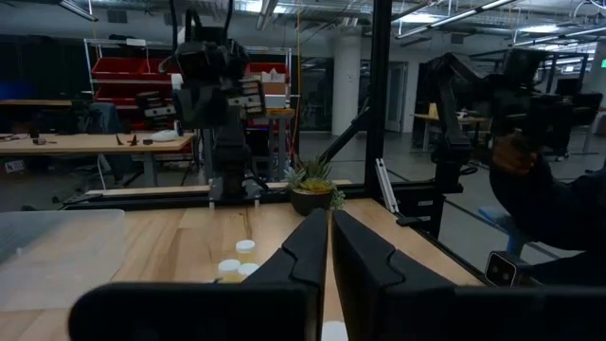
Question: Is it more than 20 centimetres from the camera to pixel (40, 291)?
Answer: Yes.

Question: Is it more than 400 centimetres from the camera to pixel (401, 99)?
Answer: Yes.

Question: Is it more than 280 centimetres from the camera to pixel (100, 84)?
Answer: Yes.

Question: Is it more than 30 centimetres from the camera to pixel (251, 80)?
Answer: Yes.

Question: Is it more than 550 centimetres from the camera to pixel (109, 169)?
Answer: No.

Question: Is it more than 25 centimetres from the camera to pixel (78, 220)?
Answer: Yes.

